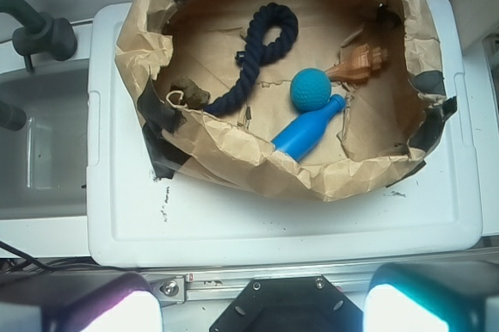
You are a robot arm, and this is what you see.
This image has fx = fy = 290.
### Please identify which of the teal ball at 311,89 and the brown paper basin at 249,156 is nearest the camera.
Between the teal ball at 311,89 and the brown paper basin at 249,156, the one that comes first in depth is the brown paper basin.

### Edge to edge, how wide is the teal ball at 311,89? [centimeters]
The width across the teal ball at 311,89 works out to 4.0 cm.

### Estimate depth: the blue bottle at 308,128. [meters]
Seen from the camera, the blue bottle at 308,128 lies at a depth of 0.278 m.

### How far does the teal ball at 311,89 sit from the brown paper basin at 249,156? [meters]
The distance from the brown paper basin at 249,156 to the teal ball at 311,89 is 0.133 m.

